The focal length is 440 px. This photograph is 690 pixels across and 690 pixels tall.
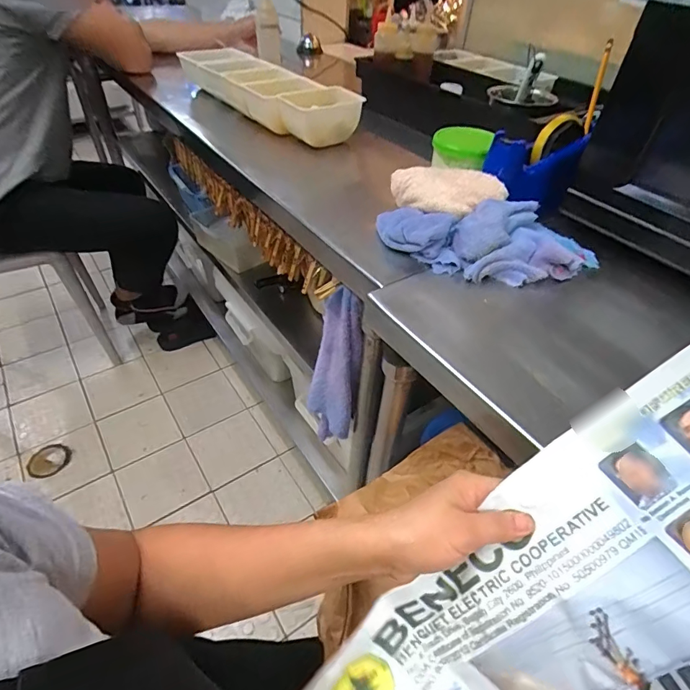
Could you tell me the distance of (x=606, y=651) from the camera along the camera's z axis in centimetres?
27.5

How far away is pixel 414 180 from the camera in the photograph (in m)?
0.571

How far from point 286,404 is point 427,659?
1054 millimetres

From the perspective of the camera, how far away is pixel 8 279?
1.779 meters

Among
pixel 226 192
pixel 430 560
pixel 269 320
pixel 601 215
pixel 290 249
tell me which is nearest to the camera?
pixel 430 560

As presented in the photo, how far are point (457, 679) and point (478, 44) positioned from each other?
1311mm

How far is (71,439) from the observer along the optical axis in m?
1.332

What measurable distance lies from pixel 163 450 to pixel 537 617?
4.059 ft

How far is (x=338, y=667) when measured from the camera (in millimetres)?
310

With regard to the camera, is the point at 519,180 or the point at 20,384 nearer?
the point at 519,180

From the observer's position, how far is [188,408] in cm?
143.9

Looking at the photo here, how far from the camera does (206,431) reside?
138.3 centimetres

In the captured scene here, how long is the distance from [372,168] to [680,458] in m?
0.730

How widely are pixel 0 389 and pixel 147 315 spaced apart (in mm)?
526

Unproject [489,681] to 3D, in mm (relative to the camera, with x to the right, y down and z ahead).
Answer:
(105, 245, 317)

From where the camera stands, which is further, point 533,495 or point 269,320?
point 269,320

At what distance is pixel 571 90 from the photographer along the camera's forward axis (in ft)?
3.053

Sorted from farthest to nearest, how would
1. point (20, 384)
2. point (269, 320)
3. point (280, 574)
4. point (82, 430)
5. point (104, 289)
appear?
point (104, 289)
point (20, 384)
point (82, 430)
point (269, 320)
point (280, 574)

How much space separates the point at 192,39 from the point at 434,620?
1.575 metres

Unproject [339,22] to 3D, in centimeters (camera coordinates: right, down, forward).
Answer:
(-1.8, -109.8, 148.7)

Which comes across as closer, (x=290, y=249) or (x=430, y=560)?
(x=430, y=560)

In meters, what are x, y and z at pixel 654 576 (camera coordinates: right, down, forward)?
(0.190, 0.142, 0.268)

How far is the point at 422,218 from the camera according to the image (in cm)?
51.8
